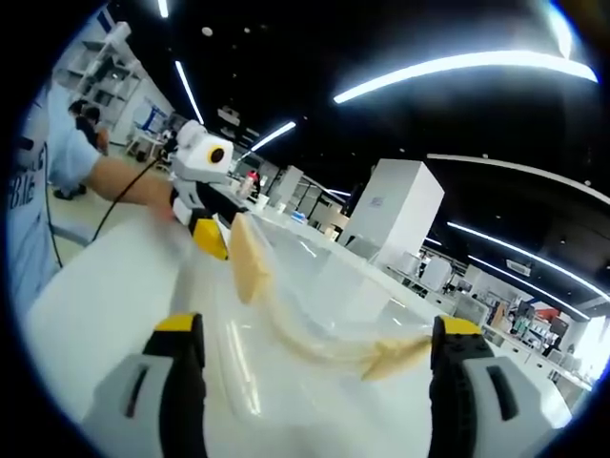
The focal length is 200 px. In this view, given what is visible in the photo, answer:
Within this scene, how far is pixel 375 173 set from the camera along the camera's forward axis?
12.279 feet

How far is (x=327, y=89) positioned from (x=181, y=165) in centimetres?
337.1

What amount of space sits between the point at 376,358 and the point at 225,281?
178 millimetres

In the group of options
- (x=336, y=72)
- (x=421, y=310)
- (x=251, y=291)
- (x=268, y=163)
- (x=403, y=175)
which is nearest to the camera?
(x=251, y=291)

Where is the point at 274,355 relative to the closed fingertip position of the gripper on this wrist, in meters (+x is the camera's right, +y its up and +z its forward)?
(-0.045, -0.040, 0.002)

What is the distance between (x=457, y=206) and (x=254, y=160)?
221.62 inches

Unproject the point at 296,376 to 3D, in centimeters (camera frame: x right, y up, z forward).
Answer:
(-1.5, -10.6, 11.7)

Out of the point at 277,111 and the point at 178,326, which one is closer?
the point at 178,326

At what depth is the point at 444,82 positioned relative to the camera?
1.469 metres

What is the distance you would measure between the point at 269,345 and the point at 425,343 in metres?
0.115

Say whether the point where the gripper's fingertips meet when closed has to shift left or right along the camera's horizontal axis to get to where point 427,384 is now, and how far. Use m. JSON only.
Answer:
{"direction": "right", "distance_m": 0.120}

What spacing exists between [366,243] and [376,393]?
76.71 inches

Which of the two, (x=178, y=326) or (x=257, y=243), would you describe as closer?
(x=178, y=326)

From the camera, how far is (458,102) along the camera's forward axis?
159.3 centimetres

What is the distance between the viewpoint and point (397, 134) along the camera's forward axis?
2.914 meters

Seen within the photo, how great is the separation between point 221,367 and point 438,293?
267.3 centimetres

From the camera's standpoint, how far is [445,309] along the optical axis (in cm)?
181.4

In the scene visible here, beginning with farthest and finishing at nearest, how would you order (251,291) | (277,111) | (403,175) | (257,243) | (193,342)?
(277,111)
(403,175)
(257,243)
(251,291)
(193,342)

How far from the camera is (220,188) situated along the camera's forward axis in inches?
9.57

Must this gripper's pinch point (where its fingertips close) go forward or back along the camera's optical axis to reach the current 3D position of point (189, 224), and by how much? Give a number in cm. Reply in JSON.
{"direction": "forward", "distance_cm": 4.4}

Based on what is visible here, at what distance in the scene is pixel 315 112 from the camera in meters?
3.482

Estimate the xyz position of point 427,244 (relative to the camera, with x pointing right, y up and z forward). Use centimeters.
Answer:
(327.1, -41.1, 533.2)

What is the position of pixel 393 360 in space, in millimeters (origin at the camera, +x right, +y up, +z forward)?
(39, -67, 83)

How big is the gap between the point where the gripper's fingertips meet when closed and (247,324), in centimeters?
7.8

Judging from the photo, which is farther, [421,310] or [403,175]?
[403,175]

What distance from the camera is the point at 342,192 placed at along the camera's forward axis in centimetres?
518.0

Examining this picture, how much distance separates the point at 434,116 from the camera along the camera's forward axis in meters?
2.096
